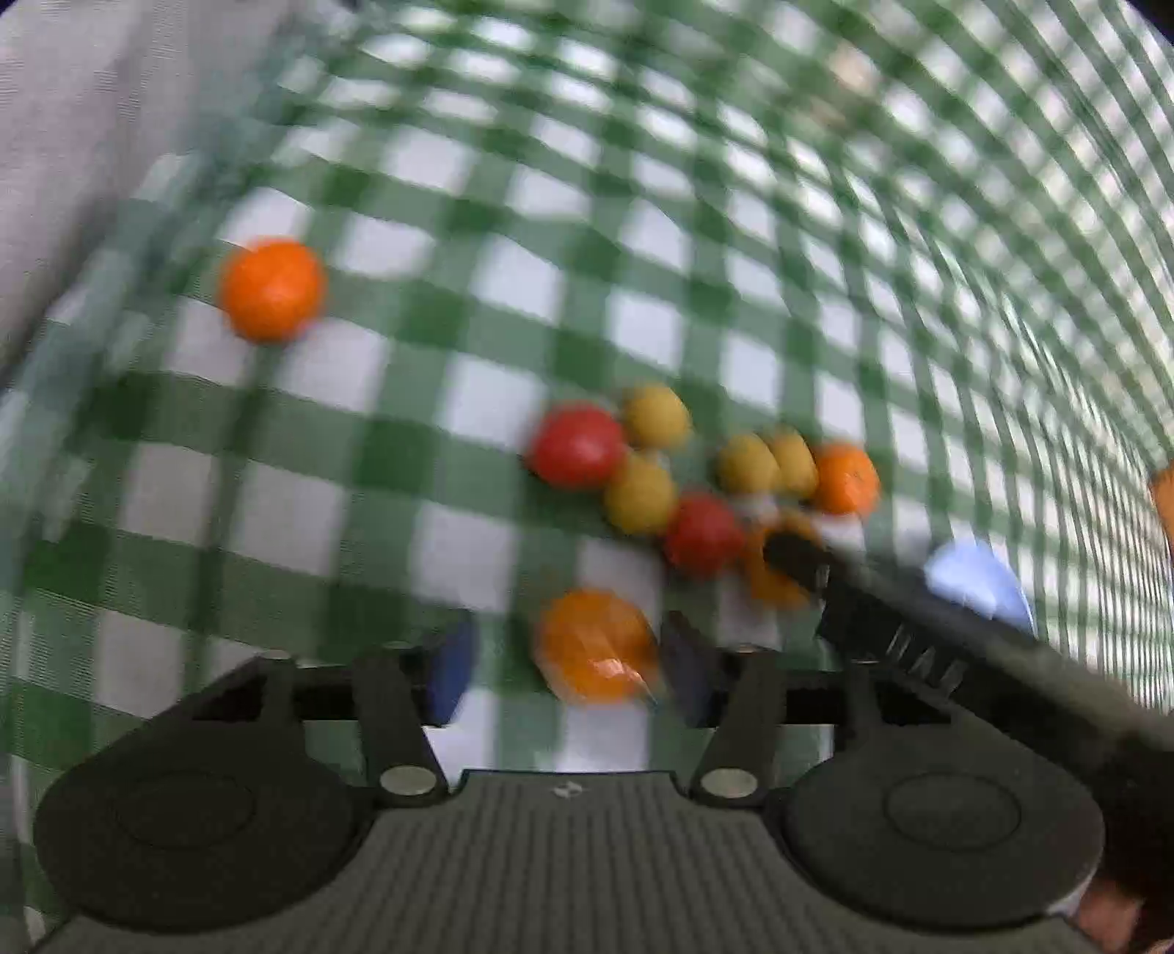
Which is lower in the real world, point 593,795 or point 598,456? Point 598,456.
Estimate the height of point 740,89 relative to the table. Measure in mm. 21 mm.
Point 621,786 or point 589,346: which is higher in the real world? Point 621,786.
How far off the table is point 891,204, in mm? 15 mm.
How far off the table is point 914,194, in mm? 33 mm.
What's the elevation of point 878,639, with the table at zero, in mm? 92 mm.
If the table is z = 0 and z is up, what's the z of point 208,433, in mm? 0 mm.
